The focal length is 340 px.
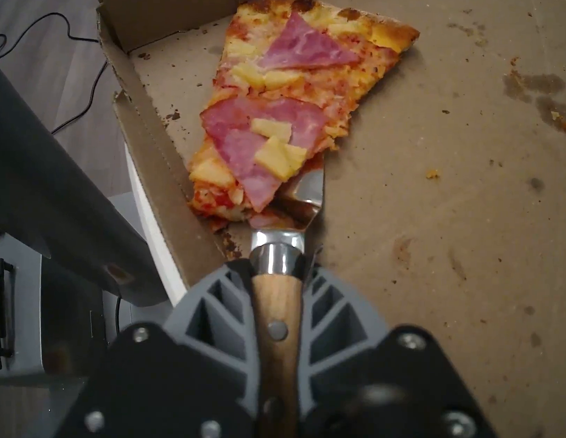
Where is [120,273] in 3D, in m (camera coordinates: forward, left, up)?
(0.594, 0.289, -0.100)

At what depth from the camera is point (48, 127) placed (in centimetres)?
115.0

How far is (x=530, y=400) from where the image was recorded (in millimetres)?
135

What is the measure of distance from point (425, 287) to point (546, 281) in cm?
6.5

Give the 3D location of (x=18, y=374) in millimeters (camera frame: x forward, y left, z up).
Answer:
(494, 428, -264)

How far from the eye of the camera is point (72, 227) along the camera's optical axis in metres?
0.414

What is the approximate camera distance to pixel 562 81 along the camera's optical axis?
0.716ft

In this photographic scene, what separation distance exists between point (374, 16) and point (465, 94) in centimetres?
8.1

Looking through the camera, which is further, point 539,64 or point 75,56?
point 75,56

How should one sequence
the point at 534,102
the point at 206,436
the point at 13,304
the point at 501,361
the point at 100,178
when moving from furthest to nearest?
the point at 100,178, the point at 13,304, the point at 534,102, the point at 501,361, the point at 206,436

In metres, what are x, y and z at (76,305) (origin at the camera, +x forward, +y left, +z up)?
(0.669, 0.424, -0.186)

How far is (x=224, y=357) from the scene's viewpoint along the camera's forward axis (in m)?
0.078

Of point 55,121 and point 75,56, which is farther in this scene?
point 75,56

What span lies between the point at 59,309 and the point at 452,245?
2.225 ft

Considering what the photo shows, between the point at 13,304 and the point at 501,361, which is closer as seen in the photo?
the point at 501,361

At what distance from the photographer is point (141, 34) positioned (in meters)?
0.217

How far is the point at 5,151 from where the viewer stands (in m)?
0.277

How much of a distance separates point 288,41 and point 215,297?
160 mm

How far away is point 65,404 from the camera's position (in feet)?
2.338

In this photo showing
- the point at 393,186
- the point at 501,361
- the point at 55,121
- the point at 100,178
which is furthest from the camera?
the point at 55,121

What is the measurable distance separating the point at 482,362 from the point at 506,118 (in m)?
0.150

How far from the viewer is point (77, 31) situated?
1387mm

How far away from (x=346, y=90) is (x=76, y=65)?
154.6 centimetres
